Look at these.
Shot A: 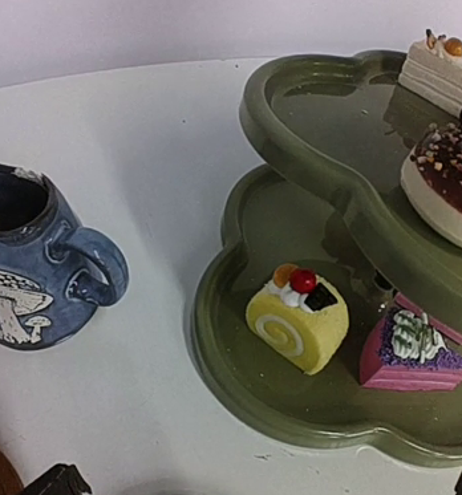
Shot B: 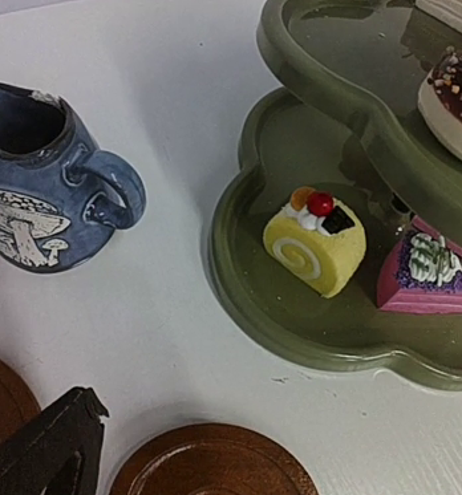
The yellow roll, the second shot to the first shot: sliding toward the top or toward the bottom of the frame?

toward the bottom

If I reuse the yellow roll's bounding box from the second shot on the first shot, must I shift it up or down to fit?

down

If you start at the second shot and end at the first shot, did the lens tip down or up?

up

